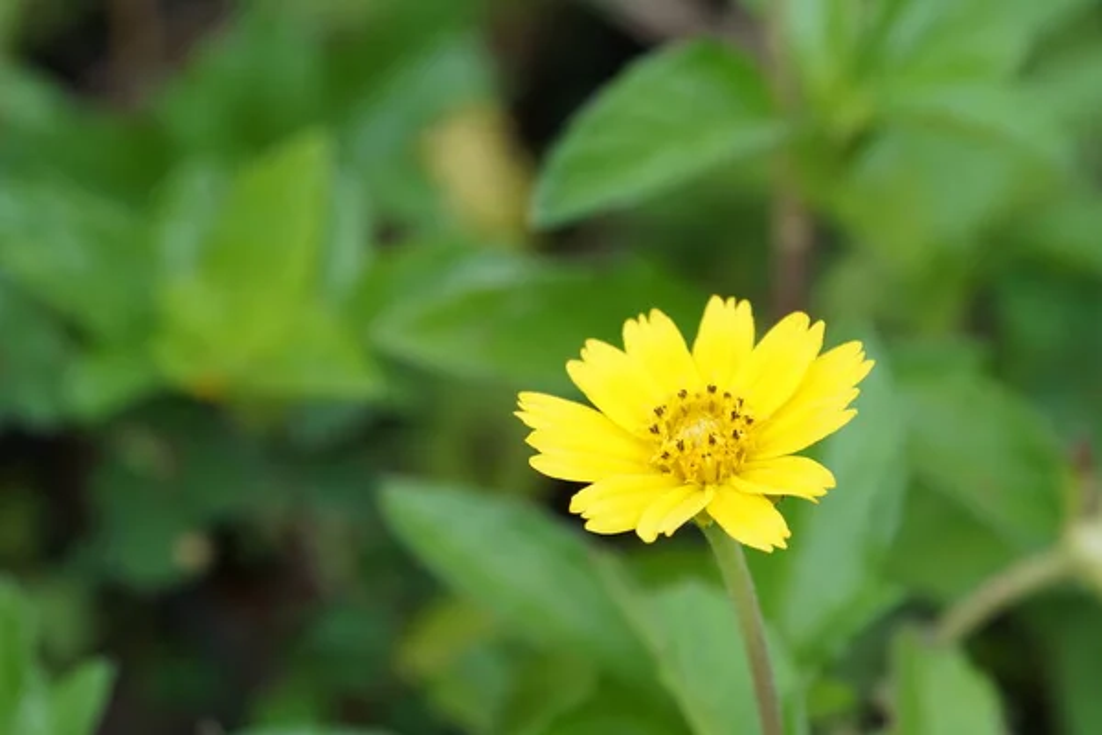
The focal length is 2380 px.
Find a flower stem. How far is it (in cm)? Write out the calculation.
Position in the image: (1000, 594)
Edge pixels: (937, 634), (1064, 555)
Apparent size = sqrt((1064 - 937)**2 + (634 - 555)**2) = 150 px
True size ~ 1.4 cm
Distance from the camera = focal length * true size / apparent size = 2380 * 1.4 / 150 = 22.2 cm
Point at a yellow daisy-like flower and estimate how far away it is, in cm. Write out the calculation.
Position in the image: (697, 425)
Edge pixels: (531, 458), (858, 392)
Apparent size = sqrt((858 - 531)**2 + (458 - 392)**2) = 334 px
True size ~ 2.4 cm
Distance from the camera = focal length * true size / apparent size = 2380 * 2.4 / 334 = 17.1 cm
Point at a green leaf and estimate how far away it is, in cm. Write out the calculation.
Position in the image: (843, 530)
Edge pixels: (803, 662), (877, 342)
Apparent size = sqrt((877 - 803)**2 + (662 - 342)**2) = 328 px
True size ~ 2.9 cm
Distance from the camera = focal length * true size / apparent size = 2380 * 2.9 / 328 = 21.0 cm
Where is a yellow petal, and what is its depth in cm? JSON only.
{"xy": [590, 443], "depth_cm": 16.8}
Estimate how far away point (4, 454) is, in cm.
29.5
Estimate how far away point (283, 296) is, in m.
0.245
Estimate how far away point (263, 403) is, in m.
0.257
